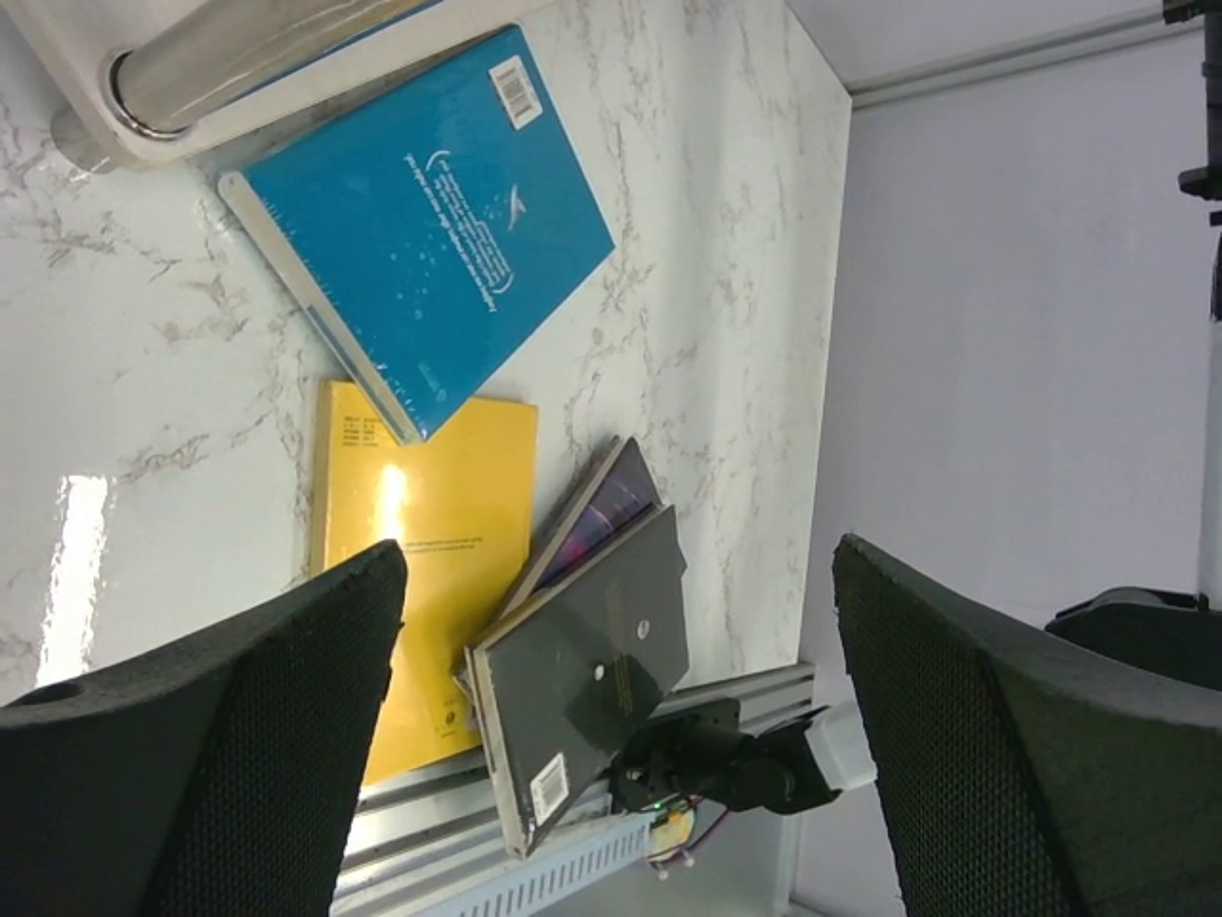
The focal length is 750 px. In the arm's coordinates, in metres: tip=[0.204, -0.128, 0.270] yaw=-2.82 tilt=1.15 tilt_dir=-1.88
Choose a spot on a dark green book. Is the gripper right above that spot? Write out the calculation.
Dark green book: at (579, 663)
Going straight down, the gripper lands at: (111, 489)
Offset right in the picture ≈ 0.241 m
Offset up in the picture ≈ -0.127 m
Picture right, in the arm's axes = (cos(yaw), sin(yaw)) = (cos(-2.82), sin(-2.82)) = (-0.949, -0.316)
Picture up, in the arm's axes = (-sin(yaw), cos(yaw)) = (0.316, -0.949)
Move = offset right × picture right + offset up × picture up = 0.241 × (-0.949, -0.316) + (-0.127) × (0.316, -0.949) = (-0.269, 0.044) m
Goal = tip + move = (0.204, -0.128) + (-0.269, 0.044) = (-0.065, -0.084) m
Distance to move = √((-0.269)² + 0.044²) = 0.273 m
Lined up (within 0.02 m)? 0.273 ≥ 0.02, so no
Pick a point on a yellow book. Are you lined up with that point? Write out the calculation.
Yellow book: at (451, 497)
Going straight down, the gripper lands at: (111, 489)
Offset right in the picture ≈ 0.170 m
Offset up in the picture ≈ -0.016 m
Picture right, in the arm's axes = (cos(yaw), sin(yaw)) = (cos(-2.82), sin(-2.82)) = (-0.949, -0.316)
Picture up, in the arm's axes = (-sin(yaw), cos(yaw)) = (0.316, -0.949)
Move = offset right × picture right + offset up × picture up = 0.170 × (-0.949, -0.316) + (-0.016) × (0.316, -0.949) = (-0.166, -0.039) m
Goal = tip + move = (0.204, -0.128) + (-0.166, -0.039) = (0.038, -0.167) m
Distance to move = √((-0.166)² + (-0.039)²) = 0.171 m
Lined up (within 0.02 m)? 0.171 ≥ 0.02, so no
